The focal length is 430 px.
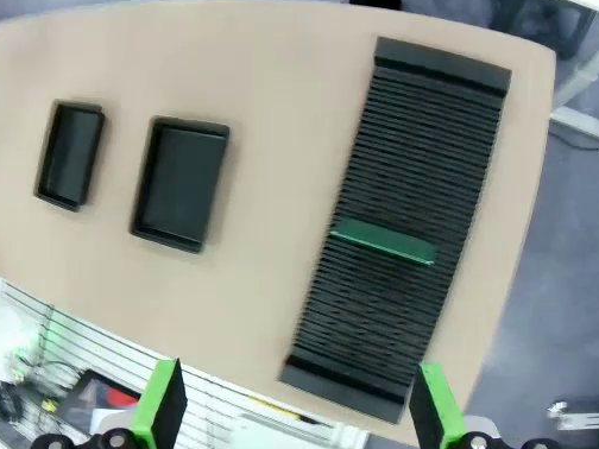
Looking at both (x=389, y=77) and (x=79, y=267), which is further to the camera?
(x=79, y=267)

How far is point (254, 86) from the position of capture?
60.9 cm

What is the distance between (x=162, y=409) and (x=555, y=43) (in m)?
1.60

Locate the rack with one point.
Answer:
(434, 124)

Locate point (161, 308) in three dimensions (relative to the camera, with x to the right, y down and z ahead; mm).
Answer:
(-226, 135, 658)

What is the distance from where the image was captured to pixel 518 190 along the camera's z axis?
51.0 cm

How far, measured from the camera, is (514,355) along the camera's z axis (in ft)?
4.34

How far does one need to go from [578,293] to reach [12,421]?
187.9cm

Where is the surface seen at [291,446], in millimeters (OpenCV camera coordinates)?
(-13, 415, 724)

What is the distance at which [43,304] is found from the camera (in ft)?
2.98

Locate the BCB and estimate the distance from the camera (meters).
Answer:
[384,242], 0.499 meters

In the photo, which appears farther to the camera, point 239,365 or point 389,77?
point 239,365

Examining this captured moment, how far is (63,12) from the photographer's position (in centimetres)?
72.5

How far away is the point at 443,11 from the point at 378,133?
111.4 cm

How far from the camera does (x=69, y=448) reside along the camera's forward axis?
8.0cm

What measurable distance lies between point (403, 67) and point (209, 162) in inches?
12.31

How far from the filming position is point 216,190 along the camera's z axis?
0.60 metres

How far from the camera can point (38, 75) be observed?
29.07 inches

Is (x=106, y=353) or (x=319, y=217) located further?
(x=106, y=353)
